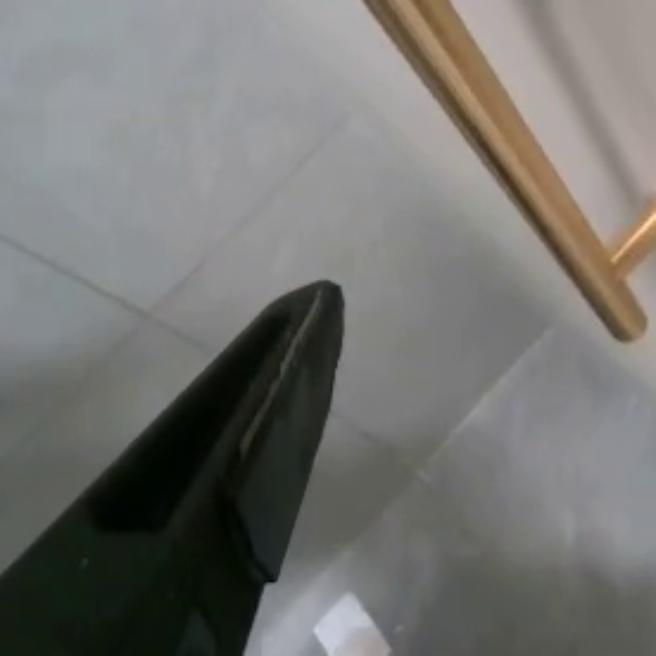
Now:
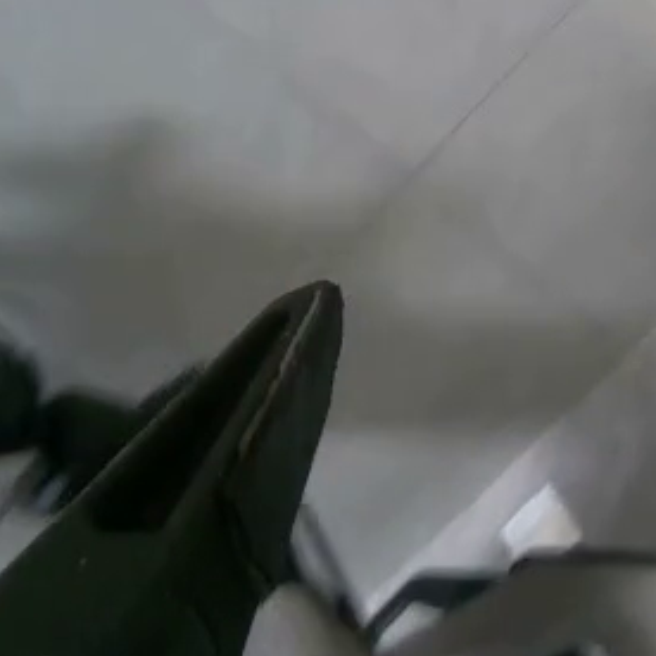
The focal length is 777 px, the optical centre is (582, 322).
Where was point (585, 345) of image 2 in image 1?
[371, 468]
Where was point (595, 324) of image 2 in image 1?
[379, 445]
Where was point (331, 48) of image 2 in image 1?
[33, 193]
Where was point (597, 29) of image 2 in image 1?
[348, 158]
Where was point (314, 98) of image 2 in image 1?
[16, 246]
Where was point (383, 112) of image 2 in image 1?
[106, 255]
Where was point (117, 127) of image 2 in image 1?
out of view
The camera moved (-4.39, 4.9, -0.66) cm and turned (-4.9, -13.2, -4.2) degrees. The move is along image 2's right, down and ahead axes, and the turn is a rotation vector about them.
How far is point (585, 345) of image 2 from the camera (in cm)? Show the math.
Same point in image 1: (371, 468)
Lens distortion: small
Without the rotation = (371, 468) rotated by (4.9, 13.2, 4.2) degrees = (549, 387)
Shift in y = 387 − 345 = 42 px
Pixels from centre = 387 − 322 = 65 px
Depth = (focal length × move down − pixels from centre × move ahead) / shift = (777 × 4.9 − 65 × (-0.66)) / 42 = (3807.3 − (-42.9)) / 42 = 3850.2 / 42 = 91.7 cm
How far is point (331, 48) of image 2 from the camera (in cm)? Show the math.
Same point in image 1: (33, 193)
Lens distortion: too large to triangulate
Depth ≈ 56.8 cm
